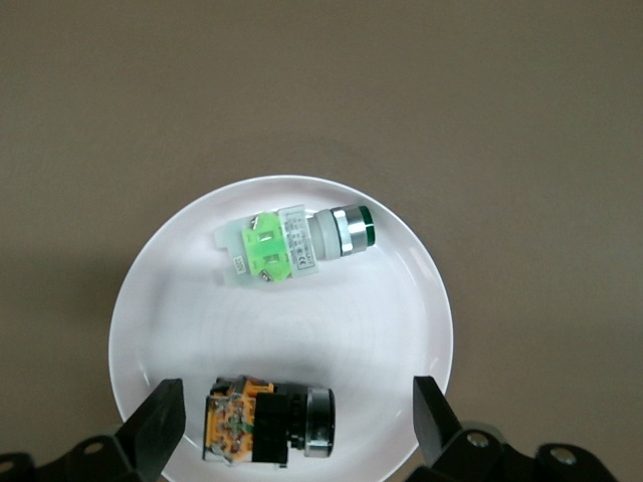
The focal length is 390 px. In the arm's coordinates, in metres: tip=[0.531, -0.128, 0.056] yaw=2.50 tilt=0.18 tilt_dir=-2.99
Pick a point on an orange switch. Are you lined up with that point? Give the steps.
Orange switch: at (263, 419)
Where the gripper would land: (290, 347)
Error right in the image ≈ -0.016 m
Error up in the image ≈ -0.031 m
Image right, in the arm's axes = (cos(yaw), sin(yaw)) = (cos(2.50), sin(2.50)) = (-0.801, 0.598)
Image up, in the arm's axes = (-sin(yaw), cos(yaw)) = (-0.598, -0.801)
Move = error right × image right + error up × image up = -0.016 × (-0.801, 0.598) + (-0.031) × (-0.598, -0.801) = (0.031, 0.015) m
New position = tip + move = (0.531, -0.128) + (0.031, 0.015) = (0.562, -0.113) m
Distance to move = √(0.031² + 0.015²) = 0.034 m
Lined up (within 0.02 m)? 0.034 ≥ 0.02, so no
